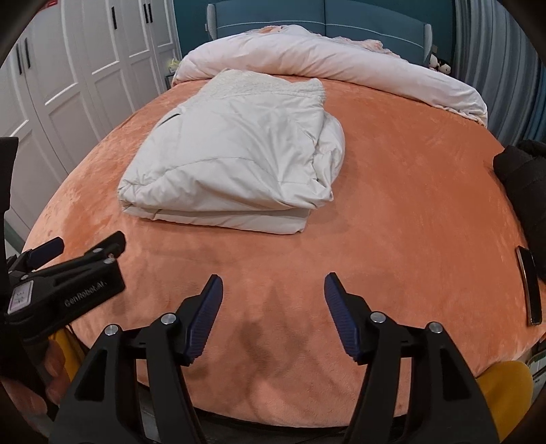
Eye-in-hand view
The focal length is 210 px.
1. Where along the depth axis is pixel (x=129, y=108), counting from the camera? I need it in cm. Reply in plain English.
Pixel (x=129, y=108) has a depth from the camera of 111.2 cm.
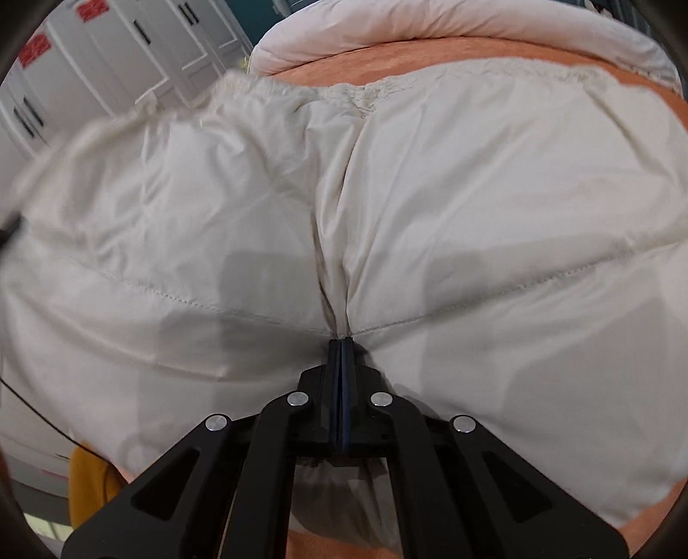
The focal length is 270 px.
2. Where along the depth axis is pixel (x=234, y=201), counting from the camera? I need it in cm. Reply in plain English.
Pixel (x=234, y=201) has a depth from the camera of 13.7 cm.
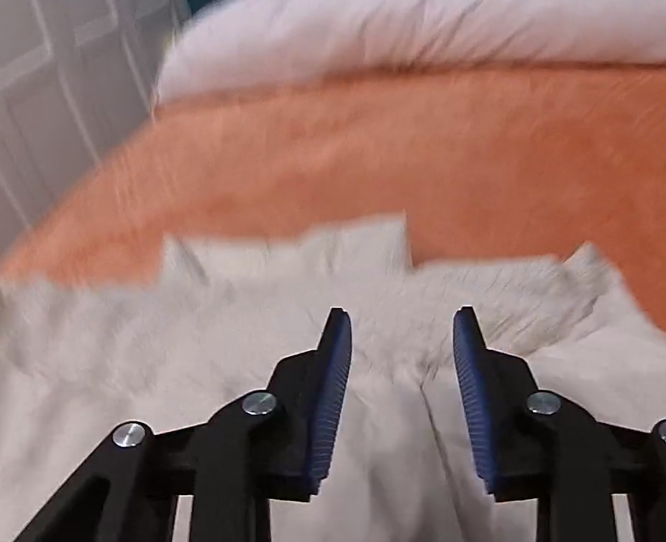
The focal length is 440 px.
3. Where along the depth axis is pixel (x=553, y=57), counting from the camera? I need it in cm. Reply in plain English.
Pixel (x=553, y=57) has a depth from the camera of 59.1 cm.
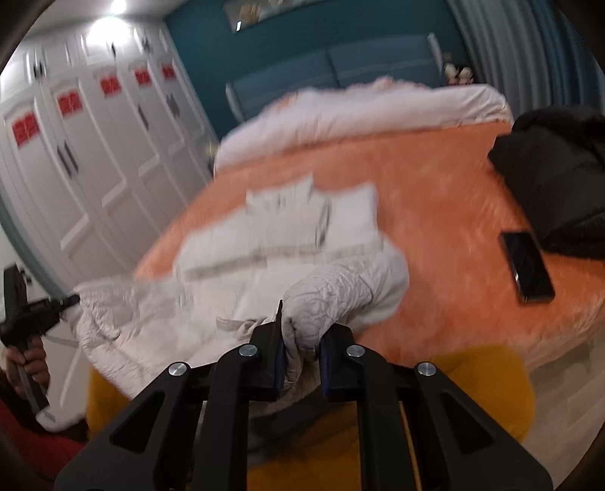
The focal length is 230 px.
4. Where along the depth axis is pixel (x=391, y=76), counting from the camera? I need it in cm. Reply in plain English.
Pixel (x=391, y=76) has a depth from the camera of 135.8 cm.
